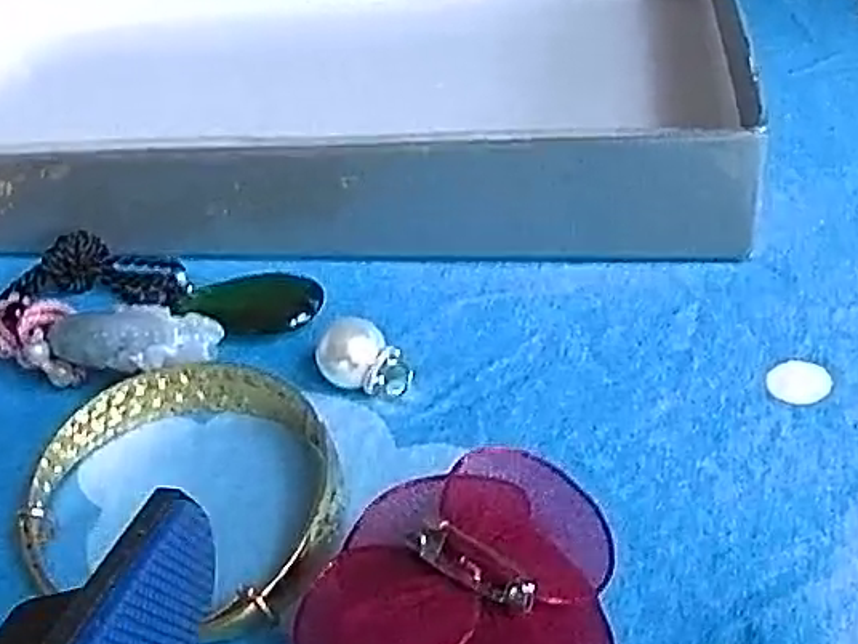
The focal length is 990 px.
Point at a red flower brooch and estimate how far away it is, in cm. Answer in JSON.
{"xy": [463, 596], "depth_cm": 12.2}
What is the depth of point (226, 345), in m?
0.198
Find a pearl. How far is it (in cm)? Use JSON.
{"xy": [346, 351], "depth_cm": 18.2}
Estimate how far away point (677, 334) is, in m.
0.198
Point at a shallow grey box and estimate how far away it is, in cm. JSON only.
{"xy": [271, 183], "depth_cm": 21.0}
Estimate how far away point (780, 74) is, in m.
0.305
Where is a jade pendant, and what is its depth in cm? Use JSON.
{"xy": [111, 335], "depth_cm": 17.6}
